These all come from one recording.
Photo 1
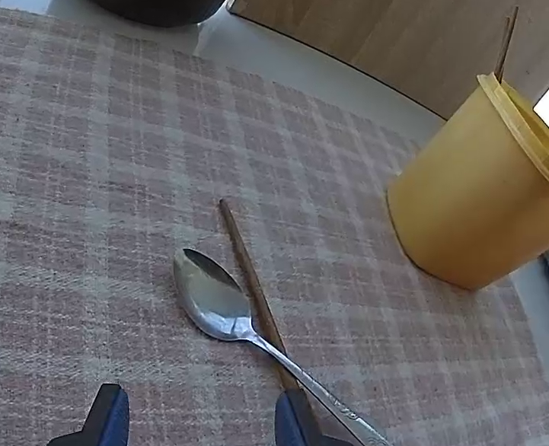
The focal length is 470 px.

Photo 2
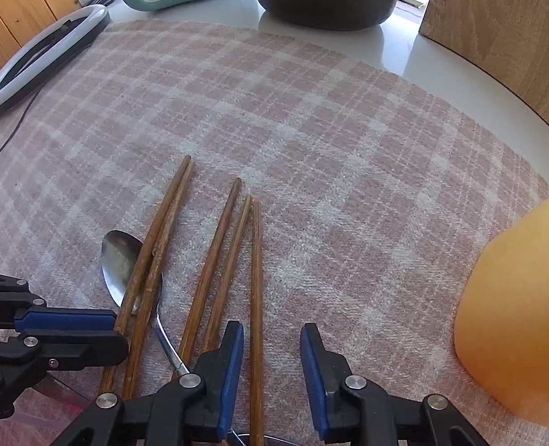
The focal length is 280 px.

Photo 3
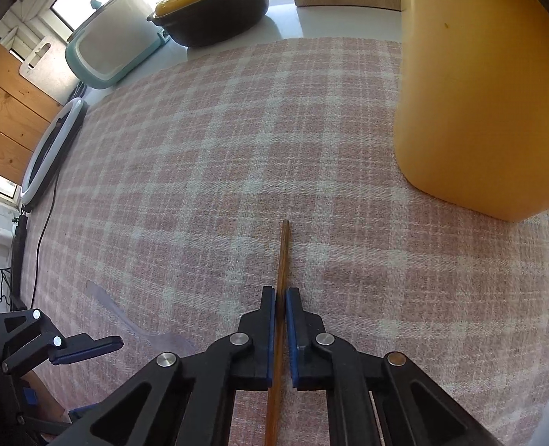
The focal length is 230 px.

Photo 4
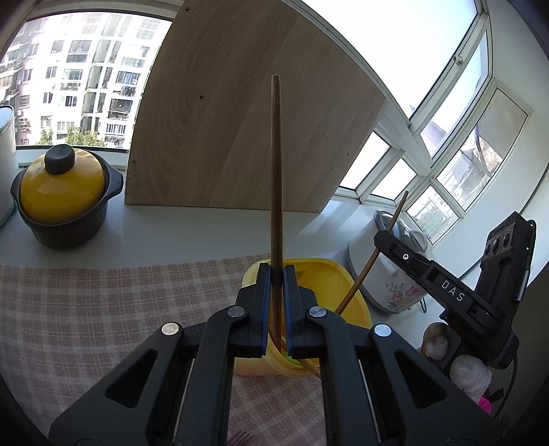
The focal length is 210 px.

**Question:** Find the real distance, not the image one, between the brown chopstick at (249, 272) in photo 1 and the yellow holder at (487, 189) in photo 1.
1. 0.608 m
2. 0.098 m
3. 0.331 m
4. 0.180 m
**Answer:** 4. 0.180 m

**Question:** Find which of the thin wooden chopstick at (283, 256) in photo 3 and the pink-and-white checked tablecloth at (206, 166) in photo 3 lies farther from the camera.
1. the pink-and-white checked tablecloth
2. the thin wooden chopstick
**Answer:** 1. the pink-and-white checked tablecloth

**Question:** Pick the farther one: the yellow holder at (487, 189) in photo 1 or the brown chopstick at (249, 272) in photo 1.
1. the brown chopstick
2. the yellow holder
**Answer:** 2. the yellow holder

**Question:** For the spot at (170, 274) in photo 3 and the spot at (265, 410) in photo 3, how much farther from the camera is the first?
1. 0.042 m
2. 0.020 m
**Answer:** 1. 0.042 m

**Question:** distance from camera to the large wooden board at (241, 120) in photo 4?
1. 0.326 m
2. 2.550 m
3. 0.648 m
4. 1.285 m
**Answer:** 1. 0.326 m

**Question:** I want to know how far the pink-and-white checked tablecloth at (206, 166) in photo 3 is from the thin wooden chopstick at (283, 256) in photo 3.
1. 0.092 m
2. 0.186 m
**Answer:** 1. 0.092 m

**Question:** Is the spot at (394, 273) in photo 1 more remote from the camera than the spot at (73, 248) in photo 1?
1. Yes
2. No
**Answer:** 1. Yes

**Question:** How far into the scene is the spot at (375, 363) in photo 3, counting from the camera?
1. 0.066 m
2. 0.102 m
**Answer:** 1. 0.066 m

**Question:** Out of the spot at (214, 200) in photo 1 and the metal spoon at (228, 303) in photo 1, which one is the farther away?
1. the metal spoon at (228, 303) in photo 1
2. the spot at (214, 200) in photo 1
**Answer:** 2. the spot at (214, 200) in photo 1

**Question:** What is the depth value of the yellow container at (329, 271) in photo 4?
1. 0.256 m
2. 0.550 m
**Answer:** 1. 0.256 m

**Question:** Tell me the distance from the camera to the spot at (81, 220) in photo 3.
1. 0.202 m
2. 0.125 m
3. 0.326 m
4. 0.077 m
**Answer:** 1. 0.202 m

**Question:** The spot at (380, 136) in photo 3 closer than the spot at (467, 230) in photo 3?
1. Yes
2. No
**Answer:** 2. No

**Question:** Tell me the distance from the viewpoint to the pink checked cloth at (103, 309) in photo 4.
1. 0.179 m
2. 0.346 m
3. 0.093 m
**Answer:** 1. 0.179 m

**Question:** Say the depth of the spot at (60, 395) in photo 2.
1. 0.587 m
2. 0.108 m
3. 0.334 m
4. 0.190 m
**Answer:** 2. 0.108 m

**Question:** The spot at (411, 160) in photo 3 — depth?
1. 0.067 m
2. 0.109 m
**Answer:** 2. 0.109 m

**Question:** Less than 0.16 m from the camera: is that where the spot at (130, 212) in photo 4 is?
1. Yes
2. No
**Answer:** 2. No

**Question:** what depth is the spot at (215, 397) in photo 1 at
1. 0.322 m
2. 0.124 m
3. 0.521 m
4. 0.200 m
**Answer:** 4. 0.200 m

